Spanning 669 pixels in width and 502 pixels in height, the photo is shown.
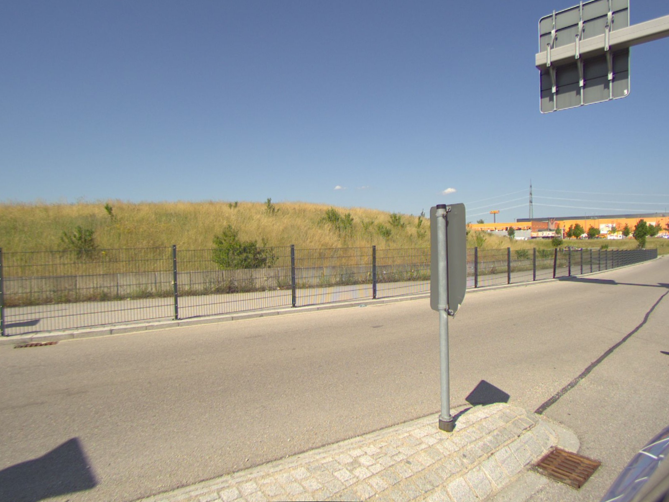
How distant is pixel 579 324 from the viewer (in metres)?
8.00

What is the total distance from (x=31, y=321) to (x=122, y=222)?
478 inches

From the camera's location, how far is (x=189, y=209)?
981 inches

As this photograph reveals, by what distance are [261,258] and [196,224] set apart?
8.58 m

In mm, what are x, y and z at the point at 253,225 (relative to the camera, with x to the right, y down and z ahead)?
(-4293, -1308, 21789)

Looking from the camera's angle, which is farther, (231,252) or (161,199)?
(161,199)

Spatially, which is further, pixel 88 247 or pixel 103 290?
pixel 88 247

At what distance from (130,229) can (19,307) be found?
8.18m

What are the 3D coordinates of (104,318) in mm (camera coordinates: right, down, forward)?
(-4509, 1286, 7993)

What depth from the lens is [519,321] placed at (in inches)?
323

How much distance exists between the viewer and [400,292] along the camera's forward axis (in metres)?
13.0

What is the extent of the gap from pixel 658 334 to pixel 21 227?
19.0 metres

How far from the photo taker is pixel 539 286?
1539 centimetres

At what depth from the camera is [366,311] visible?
8987mm

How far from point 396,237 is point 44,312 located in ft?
80.0

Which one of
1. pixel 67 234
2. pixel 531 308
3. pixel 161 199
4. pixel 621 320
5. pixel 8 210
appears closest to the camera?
pixel 621 320

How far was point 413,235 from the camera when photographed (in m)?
32.4

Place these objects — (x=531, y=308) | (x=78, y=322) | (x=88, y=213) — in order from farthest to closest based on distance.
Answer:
(x=88, y=213)
(x=531, y=308)
(x=78, y=322)

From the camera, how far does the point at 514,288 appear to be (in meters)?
14.2

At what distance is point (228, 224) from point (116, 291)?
875cm

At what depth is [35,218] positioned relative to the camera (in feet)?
61.7

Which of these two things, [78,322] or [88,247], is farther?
[88,247]

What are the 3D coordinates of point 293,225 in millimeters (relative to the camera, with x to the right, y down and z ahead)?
(-2387, -1427, 23722)
